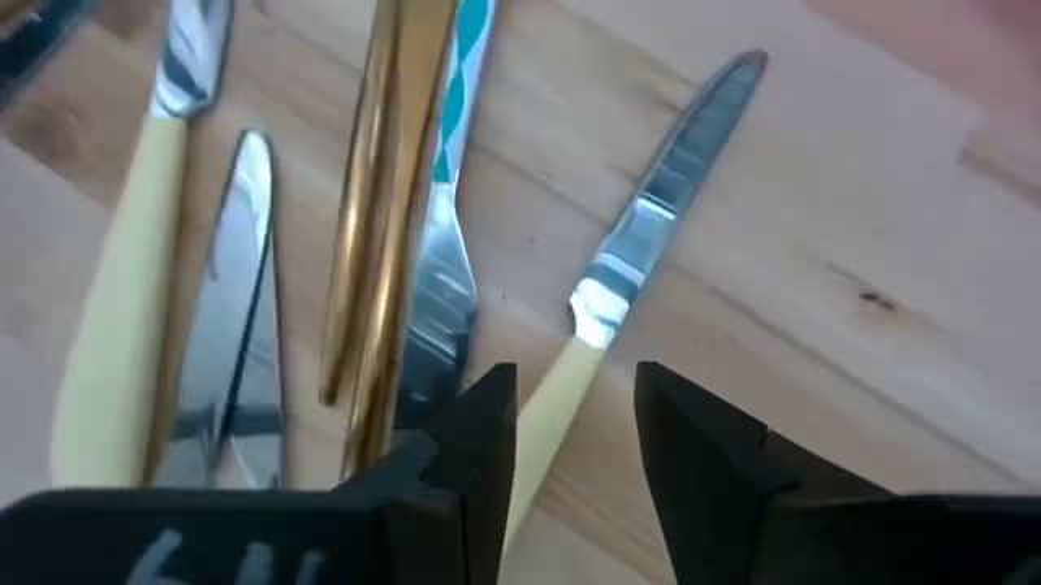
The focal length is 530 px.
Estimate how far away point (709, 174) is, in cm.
16.1
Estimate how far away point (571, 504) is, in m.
0.144
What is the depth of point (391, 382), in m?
0.145
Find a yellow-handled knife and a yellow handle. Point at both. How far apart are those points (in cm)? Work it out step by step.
Yellow-handled knife: pixel (630, 251), depth ≈ 15.5 cm
Yellow handle: pixel (106, 392), depth ≈ 14.5 cm
Difference across the image ≈ 15.2 cm
Depth difference = 15.5 - 14.5 = 1.0 cm
Total distance = √(difference across the image² + depth difference²) = √(15.2² + 1.0²) = 15.2 cm
